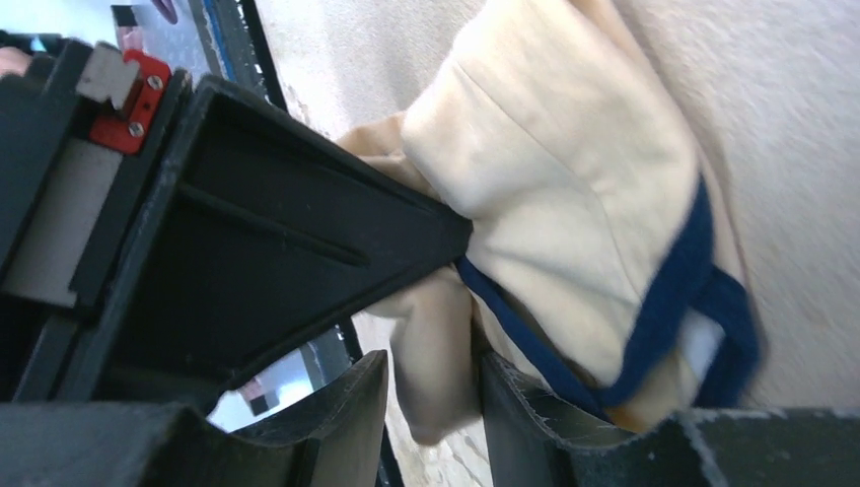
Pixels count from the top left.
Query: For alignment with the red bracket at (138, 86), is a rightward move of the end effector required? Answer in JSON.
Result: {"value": false}
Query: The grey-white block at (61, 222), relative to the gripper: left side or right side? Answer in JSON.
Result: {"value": "left"}
